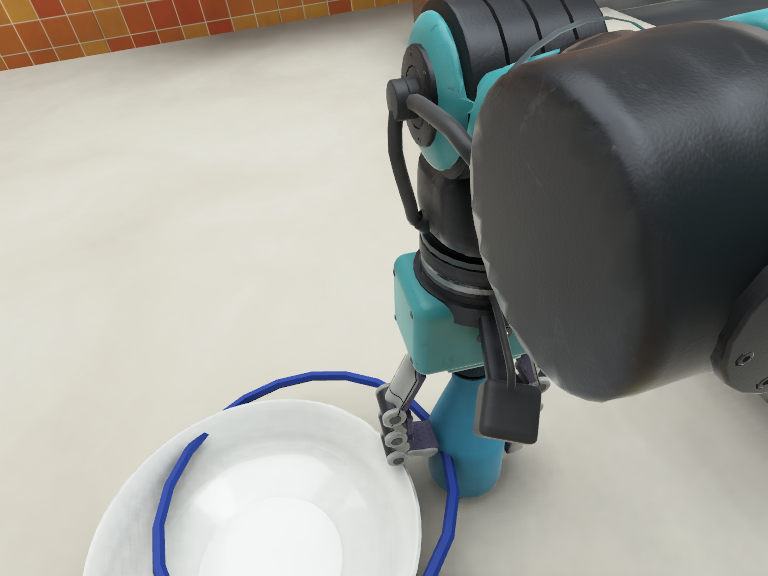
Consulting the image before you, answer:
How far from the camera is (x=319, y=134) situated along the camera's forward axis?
91.9cm

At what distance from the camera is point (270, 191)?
78.0 centimetres

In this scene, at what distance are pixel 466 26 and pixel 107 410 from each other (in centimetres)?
47.6

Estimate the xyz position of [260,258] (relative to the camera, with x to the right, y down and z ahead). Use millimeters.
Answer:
(-156, -37, 650)

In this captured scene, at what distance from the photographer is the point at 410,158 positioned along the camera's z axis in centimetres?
81.2

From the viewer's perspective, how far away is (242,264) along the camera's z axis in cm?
64.5

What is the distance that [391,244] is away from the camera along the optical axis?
64.3 cm

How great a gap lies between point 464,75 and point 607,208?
10.1cm

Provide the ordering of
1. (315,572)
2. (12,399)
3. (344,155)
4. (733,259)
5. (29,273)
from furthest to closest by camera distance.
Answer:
(344,155) > (29,273) > (12,399) > (315,572) > (733,259)

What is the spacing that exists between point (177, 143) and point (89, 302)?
17.45 inches

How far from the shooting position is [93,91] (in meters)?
1.26

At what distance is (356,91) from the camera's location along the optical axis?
1062mm

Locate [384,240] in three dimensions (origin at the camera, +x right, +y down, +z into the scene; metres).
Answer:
(0.001, -0.060, 0.651)

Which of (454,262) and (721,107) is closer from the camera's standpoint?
(721,107)

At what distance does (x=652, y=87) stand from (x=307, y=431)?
0.36 m

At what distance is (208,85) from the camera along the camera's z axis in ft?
3.92

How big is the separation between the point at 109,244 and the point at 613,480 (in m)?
0.67

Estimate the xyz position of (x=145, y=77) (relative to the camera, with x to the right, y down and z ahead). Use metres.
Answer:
(-0.600, -0.529, 1.298)

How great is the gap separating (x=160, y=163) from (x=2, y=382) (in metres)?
0.48

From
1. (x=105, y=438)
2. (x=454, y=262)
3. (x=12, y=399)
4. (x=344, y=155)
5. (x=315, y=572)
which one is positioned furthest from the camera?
(x=344, y=155)

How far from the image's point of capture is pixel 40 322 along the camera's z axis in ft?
1.97

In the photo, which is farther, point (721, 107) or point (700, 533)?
point (700, 533)
